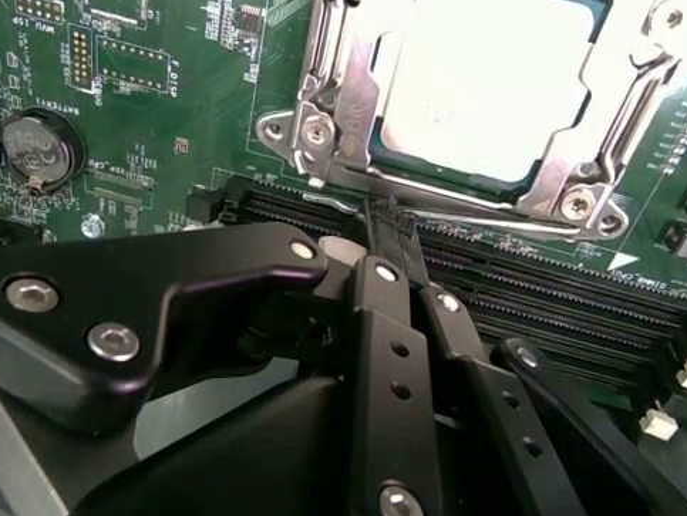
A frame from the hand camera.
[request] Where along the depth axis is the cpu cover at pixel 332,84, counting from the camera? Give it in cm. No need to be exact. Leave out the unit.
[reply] 14
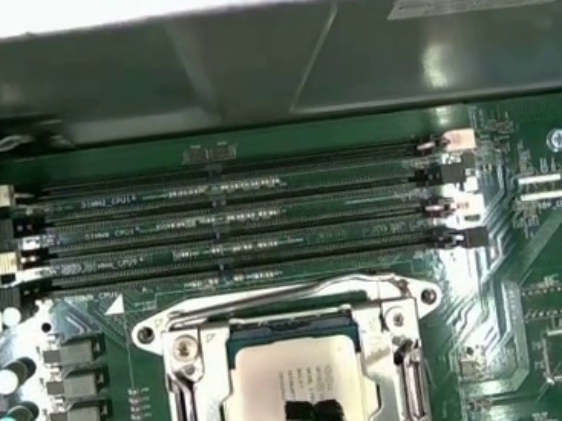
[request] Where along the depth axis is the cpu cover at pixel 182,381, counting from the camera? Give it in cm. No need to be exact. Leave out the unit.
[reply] 20
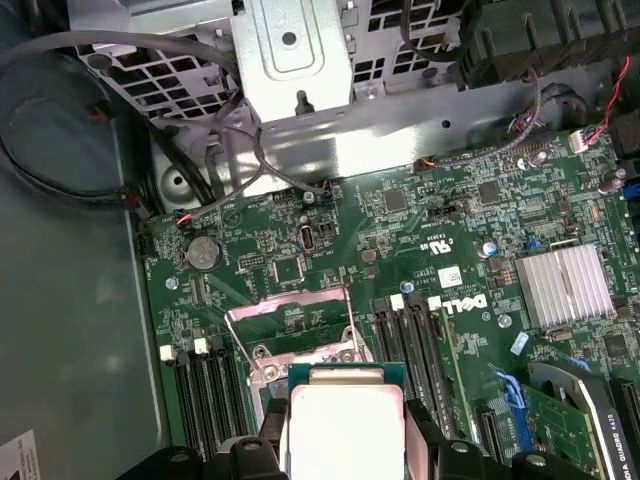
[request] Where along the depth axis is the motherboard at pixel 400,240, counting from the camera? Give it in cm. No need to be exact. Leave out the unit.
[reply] 24
